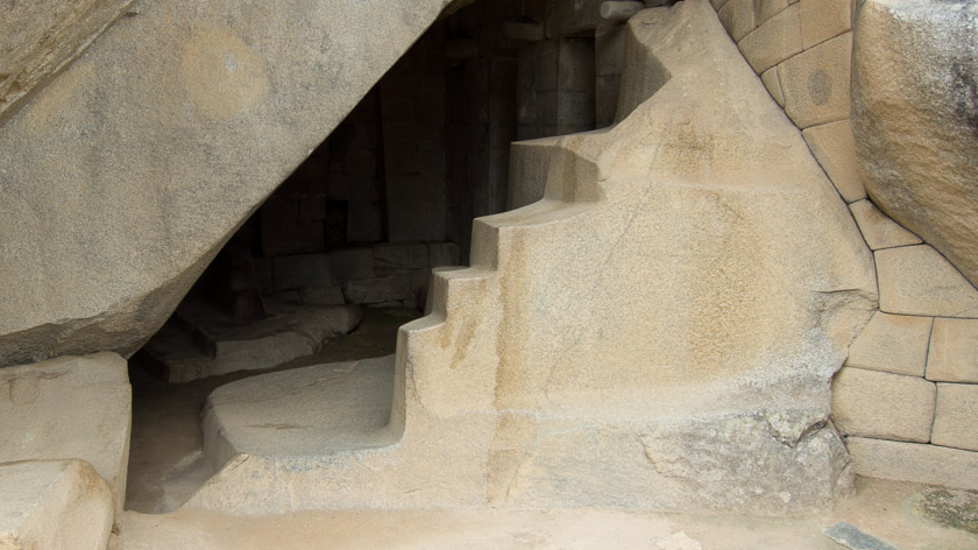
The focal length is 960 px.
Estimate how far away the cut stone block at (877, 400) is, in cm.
334.6
